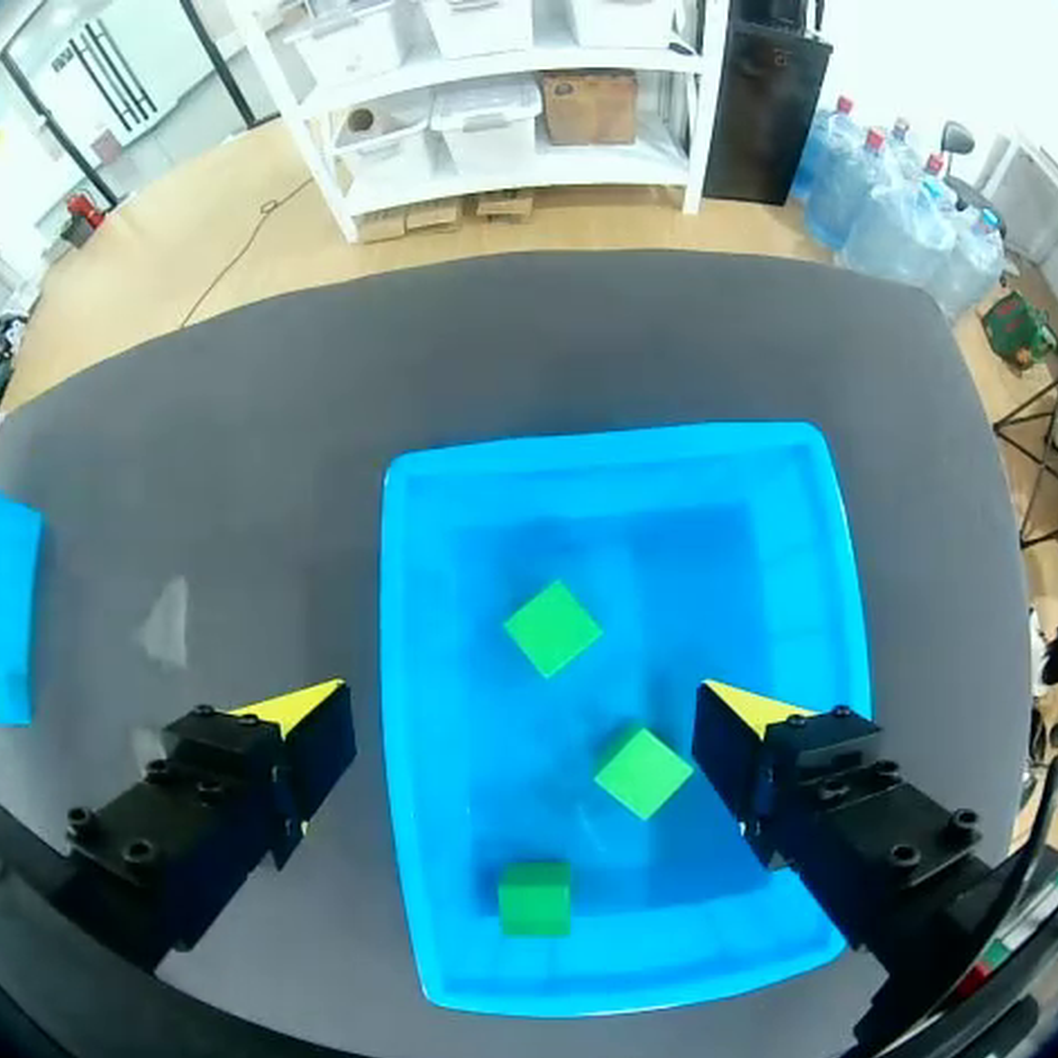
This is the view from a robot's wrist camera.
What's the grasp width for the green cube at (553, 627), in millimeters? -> Roughly 29 millimetres.
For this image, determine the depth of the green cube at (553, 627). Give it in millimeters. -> About 183 millimetres from the camera.
